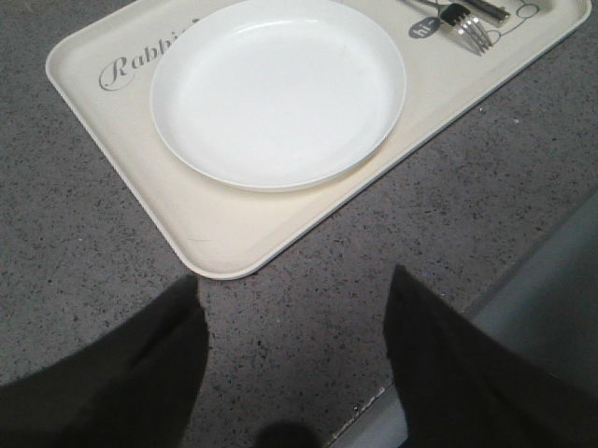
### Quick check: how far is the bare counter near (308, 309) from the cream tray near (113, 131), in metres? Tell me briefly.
Going straight from the bare counter near (308, 309) to the cream tray near (113, 131) covers 0.199 m.

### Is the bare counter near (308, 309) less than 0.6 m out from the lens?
yes

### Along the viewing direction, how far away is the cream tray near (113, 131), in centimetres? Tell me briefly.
In this image, the depth of the cream tray near (113, 131) is roughly 34.2 cm.

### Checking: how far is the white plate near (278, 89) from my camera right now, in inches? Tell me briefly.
The white plate near (278, 89) lies at roughly 13.7 in from the camera.

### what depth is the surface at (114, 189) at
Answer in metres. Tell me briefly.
The surface at (114, 189) lies at roughly 0.318 m from the camera.

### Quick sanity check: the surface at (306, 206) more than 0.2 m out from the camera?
yes

